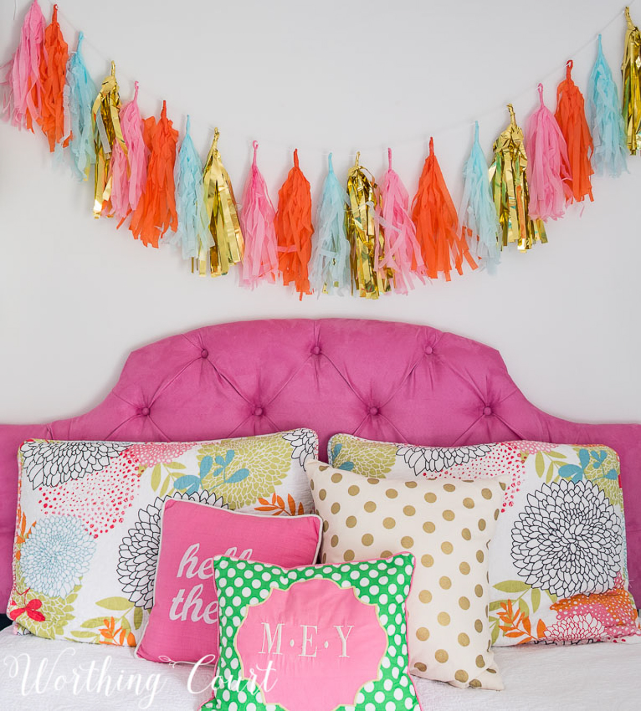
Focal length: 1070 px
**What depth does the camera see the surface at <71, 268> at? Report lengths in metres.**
2.634 metres

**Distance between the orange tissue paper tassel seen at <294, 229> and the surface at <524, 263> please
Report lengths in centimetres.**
56.1 centimetres

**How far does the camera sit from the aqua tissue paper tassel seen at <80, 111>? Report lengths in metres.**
2.519 metres

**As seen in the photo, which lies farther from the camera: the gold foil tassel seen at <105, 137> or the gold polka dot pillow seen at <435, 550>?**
the gold foil tassel

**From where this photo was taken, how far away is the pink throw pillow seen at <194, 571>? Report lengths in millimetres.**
2128 millimetres

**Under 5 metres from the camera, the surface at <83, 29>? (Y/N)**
Y

